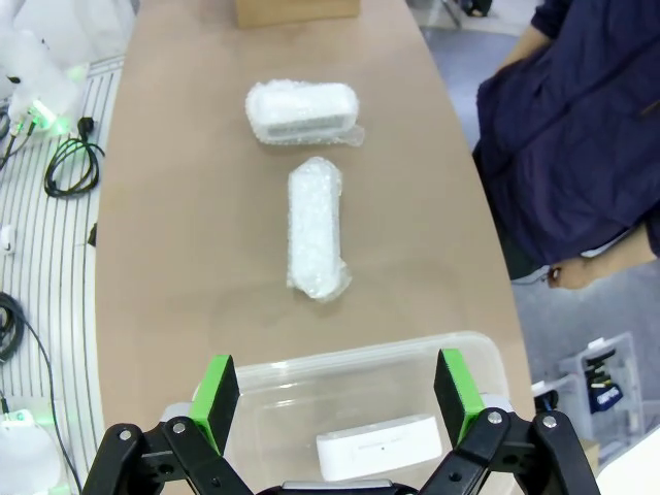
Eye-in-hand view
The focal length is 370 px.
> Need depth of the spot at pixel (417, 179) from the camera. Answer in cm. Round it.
54 centimeters.
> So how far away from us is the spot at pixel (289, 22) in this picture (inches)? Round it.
25 inches.
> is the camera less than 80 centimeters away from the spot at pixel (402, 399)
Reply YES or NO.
YES.
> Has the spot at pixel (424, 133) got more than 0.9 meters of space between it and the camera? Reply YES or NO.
NO.
